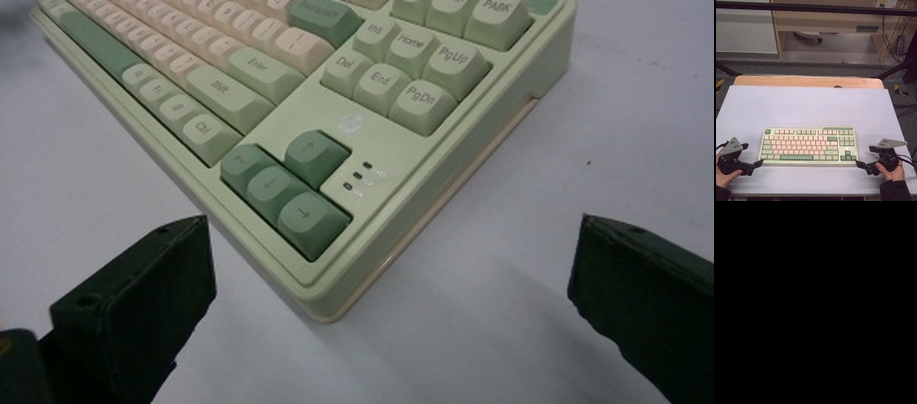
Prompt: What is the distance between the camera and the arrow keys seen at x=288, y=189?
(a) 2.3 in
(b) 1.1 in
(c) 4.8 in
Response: c

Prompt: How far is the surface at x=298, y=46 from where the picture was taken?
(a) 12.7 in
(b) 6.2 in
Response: b

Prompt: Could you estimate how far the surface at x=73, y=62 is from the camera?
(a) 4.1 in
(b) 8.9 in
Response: b

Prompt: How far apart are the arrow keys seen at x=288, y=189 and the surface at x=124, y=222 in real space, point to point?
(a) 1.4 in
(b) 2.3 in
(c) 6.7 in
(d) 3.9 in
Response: d

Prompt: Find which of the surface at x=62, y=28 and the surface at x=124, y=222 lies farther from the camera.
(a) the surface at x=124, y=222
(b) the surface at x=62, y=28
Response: b

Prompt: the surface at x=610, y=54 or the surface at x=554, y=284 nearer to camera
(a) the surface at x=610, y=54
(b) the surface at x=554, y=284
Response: b

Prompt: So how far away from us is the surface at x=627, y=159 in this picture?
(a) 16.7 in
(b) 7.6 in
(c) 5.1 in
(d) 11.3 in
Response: c

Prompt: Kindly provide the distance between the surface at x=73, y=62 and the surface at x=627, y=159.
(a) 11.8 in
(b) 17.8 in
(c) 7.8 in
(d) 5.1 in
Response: a

